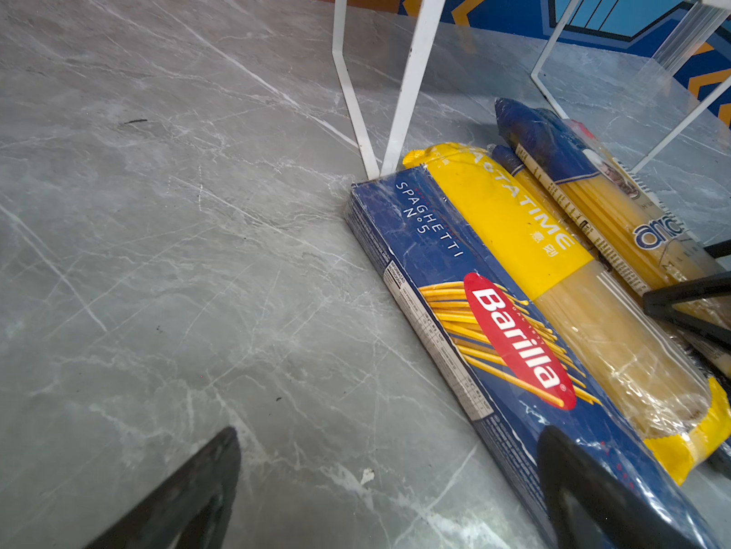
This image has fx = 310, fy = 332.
Input: Please estimate how far the Barilla bag near (521,384) lies ahead of the gripper tips along its pointing axis.
Options: 12 cm | 6 cm | 23 cm
Output: 6 cm
Input: sideways move needed to align with the Barilla bag near (521,384)?
Options: right 7 cm | left 7 cm
Output: right 7 cm
